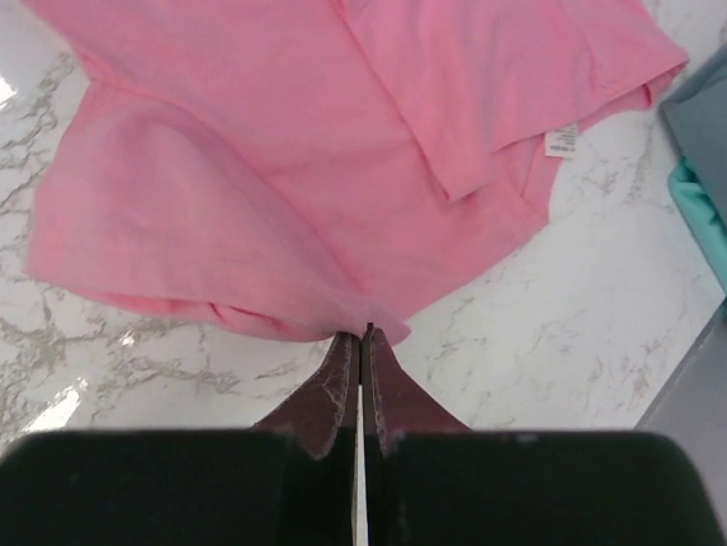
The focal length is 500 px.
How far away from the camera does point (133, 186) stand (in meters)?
0.223

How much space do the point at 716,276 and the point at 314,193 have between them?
1.264 ft

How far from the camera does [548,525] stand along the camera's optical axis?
30 millimetres

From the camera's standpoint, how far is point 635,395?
0.414 metres

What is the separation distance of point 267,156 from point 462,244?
140mm

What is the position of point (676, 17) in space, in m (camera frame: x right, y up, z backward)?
(0.260, 0.212, -0.403)

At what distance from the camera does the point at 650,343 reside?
0.417 meters

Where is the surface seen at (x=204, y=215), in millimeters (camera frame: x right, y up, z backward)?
(-66, 24, -206)

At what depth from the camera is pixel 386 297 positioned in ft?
1.033

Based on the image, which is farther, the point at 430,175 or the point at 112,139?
the point at 430,175

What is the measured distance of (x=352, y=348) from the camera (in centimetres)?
12.4

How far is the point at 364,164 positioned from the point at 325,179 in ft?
0.090

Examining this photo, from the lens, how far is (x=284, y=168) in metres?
0.286

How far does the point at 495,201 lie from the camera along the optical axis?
34.3cm

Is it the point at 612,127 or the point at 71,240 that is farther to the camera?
the point at 612,127

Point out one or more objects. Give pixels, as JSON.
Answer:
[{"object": "pink cloth", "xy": [368, 325]}]

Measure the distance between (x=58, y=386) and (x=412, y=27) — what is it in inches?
11.36

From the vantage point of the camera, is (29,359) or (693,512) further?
(29,359)
